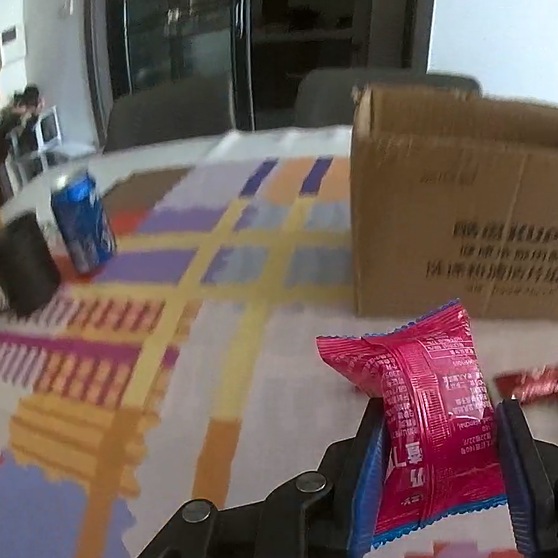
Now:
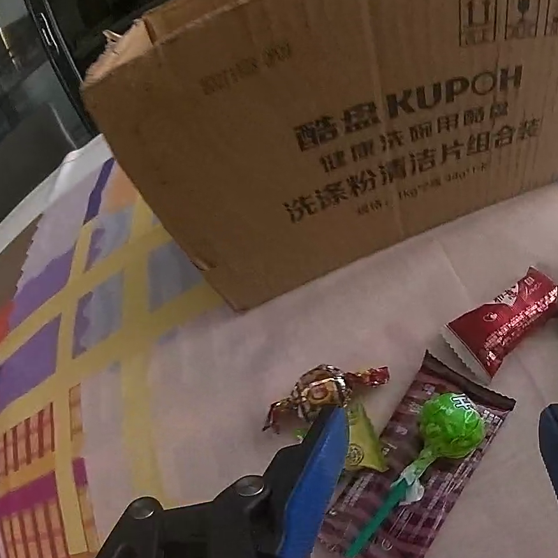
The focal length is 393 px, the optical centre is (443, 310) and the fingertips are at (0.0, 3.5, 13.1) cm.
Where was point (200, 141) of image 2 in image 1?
[404, 205]
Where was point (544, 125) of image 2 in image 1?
out of view
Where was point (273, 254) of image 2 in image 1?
[404, 290]
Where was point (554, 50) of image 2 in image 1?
out of view
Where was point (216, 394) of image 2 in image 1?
[320, 358]
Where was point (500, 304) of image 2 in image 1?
[529, 376]
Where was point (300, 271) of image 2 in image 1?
[411, 310]
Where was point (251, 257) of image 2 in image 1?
[388, 285]
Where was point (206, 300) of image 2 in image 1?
[336, 298]
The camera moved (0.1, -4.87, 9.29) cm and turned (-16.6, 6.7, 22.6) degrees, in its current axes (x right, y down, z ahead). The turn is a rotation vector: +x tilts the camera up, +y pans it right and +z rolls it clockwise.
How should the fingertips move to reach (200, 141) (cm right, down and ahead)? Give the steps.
Match in image 1: (404, 205)
Lens distortion: too large to triangulate
Depth by eye ≈ 11.2 cm
Right of the camera ≈ -8.7 cm
Down from the camera ≈ -6.1 cm
From the fingertips = (right, down, depth) − fingertips = (-8.7, -6.1, 11.2) − (0.0, 3.5, 13.1) = (-8.7, -9.6, -1.9) cm
Would closing now pinch that exact spot? no
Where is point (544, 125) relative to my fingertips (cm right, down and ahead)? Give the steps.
Match in image 1: out of view, so can't triangulate
Depth by eye ≈ 18.9 cm
Right of the camera ≈ 5.5 cm
Down from the camera ≈ -9.9 cm
From the fingertips = (right, down, depth) − fingertips = (5.5, -9.9, 18.9) − (0.0, 3.5, 13.1) = (5.5, -13.4, 5.8) cm
Would closing now pinch that exact spot? no
